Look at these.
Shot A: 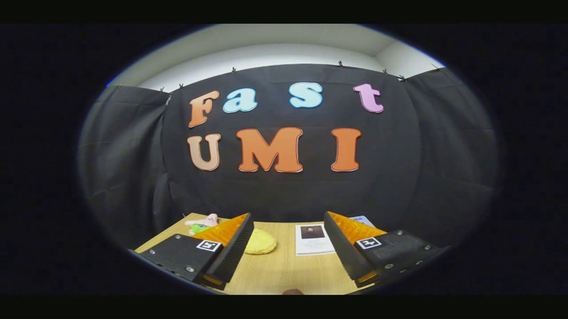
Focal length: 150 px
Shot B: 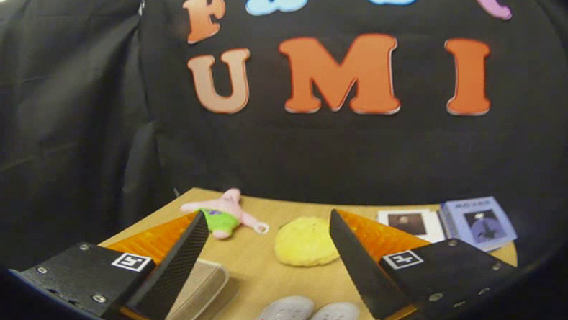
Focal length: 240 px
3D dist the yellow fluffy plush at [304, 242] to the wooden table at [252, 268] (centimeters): 15.8
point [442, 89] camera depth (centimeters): 51.7
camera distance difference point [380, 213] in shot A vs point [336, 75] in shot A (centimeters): 12.8
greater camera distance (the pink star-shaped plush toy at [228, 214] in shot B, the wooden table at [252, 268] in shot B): pink star-shaped plush toy
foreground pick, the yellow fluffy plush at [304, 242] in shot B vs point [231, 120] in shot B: yellow fluffy plush at [304, 242] in shot B
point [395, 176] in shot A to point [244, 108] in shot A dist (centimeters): 94.0
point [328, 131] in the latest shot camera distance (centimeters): 69.7
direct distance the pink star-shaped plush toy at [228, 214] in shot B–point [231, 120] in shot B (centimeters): 37.7
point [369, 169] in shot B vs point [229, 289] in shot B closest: point [229, 289] in shot B
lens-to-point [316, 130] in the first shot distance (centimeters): 66.4
